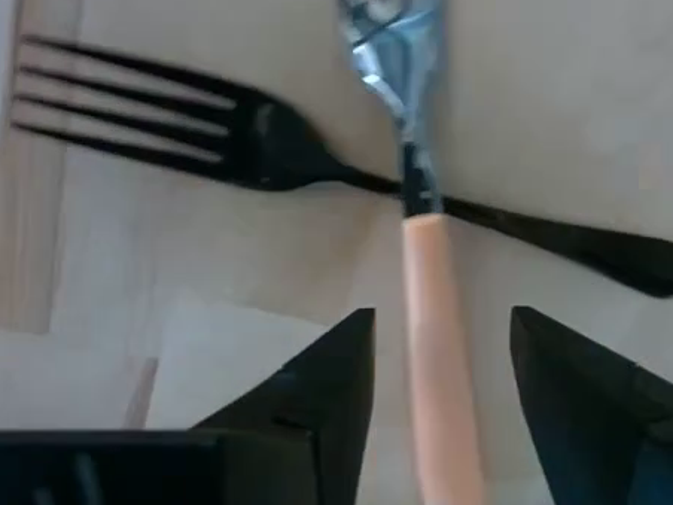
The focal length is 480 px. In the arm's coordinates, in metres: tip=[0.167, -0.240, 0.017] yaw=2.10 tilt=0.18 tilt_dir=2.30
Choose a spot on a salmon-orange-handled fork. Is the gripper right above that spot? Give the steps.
Salmon-orange-handled fork: pixel (435, 346)
Spot straight below the gripper: (428, 295)
Error right in the picture ~ 0.002 m
Error up in the picture ~ -0.015 m
Picture right, in the arm's axes = (cos(yaw), sin(yaw)) = (cos(2.10), sin(2.10)) = (-0.505, 0.863)
Picture up, in the arm's axes = (-sin(yaw), cos(yaw)) = (-0.863, -0.505)
Move = error right * picture right + error up * picture up = 0.002 * (-0.505, 0.863) + (-0.015) * (-0.863, -0.505) = (0.012, 0.009) m
New position = tip + move = (0.167, -0.240) + (0.012, 0.009) = (0.179, -0.231) m
Distance to move = sqrt(0.012**2 + 0.009**2) = 0.015 m
Lined up (within 0.02 m)? 0.015 < 0.02, so yes
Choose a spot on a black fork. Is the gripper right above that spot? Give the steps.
Black fork: pixel (267, 131)
Spot straight below the gripper: (428, 295)
Error right in the picture ~ -0.039 m
Error up in the picture ~ 0.042 m
Picture right, in the arm's axes = (cos(yaw), sin(yaw)) = (cos(2.10), sin(2.10)) = (-0.505, 0.863)
Picture up, in the arm's axes = (-sin(yaw), cos(yaw)) = (-0.863, -0.505)
Move = error right * picture right + error up * picture up = -0.039 * (-0.505, 0.863) + 0.042 * (-0.863, -0.505) = (-0.017, -0.055) m
New position = tip + move = (0.167, -0.240) + (-0.017, -0.055) = (0.150, -0.295) m
Distance to move = sqrt((-0.017)**2 + (-0.055)**2) = 0.058 m
Lined up (within 0.02 m)? 0.058 >= 0.02, so no
